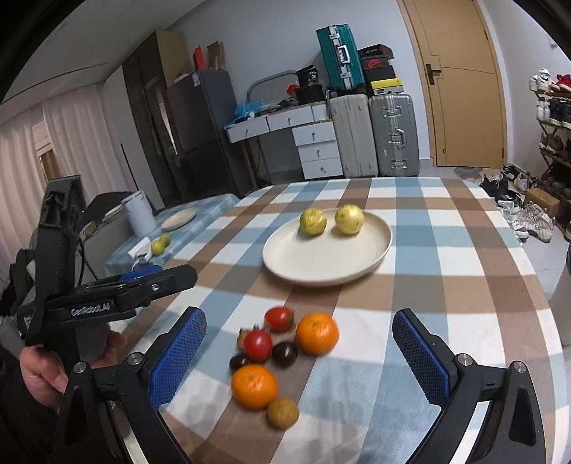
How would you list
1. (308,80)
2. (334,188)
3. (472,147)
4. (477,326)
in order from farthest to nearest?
(472,147), (308,80), (334,188), (477,326)

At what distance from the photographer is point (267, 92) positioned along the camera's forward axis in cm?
218.1

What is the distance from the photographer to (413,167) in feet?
5.471

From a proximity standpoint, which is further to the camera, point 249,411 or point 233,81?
point 233,81

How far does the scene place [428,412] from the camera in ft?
0.372

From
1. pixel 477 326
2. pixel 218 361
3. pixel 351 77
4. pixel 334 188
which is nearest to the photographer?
pixel 477 326

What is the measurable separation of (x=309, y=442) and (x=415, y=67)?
106.65 inches

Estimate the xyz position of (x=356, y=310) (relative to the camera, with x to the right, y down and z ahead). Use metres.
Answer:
(0.080, 0.089, 0.241)

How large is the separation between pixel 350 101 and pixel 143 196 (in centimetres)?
162.8

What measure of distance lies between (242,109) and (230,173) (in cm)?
69.0

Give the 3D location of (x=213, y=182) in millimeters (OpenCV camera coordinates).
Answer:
(-813, -570, 2466)

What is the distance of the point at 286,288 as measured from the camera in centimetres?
30.7

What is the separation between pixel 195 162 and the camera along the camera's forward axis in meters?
2.420

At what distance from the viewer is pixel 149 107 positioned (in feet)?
7.388

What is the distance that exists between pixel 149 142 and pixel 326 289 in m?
3.264

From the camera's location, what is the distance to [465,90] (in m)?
1.484

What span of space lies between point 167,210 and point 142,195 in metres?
0.360

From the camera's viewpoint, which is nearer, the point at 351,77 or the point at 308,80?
the point at 351,77

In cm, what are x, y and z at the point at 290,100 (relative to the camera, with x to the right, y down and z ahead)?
(3.5, -129.0, 197.7)

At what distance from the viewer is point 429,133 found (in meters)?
1.923

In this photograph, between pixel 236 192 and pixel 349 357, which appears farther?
pixel 236 192

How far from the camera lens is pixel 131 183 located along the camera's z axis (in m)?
3.016

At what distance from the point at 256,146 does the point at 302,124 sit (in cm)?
76.5
